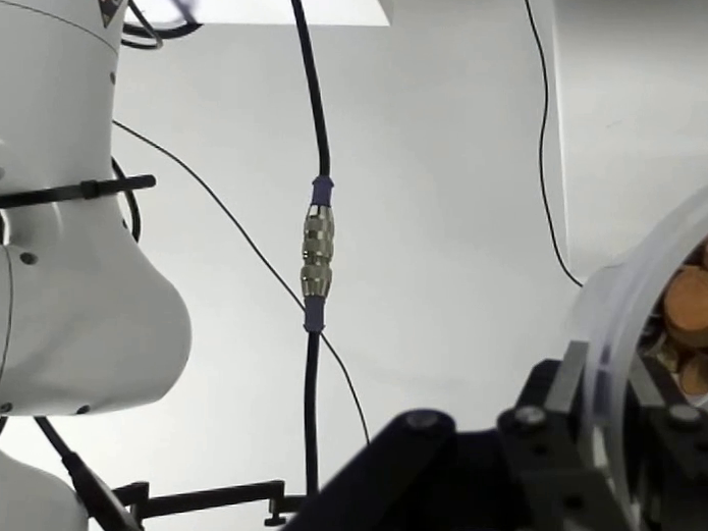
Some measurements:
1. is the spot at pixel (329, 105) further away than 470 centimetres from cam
Nope.
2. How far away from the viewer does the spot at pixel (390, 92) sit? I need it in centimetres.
200.0 centimetres.
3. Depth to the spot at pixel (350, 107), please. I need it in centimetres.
201.6 centimetres.
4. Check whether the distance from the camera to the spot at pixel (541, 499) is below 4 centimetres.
Nope.
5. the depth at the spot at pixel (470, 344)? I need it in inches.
73.5 inches.
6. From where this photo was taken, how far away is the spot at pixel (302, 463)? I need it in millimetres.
1923 millimetres.
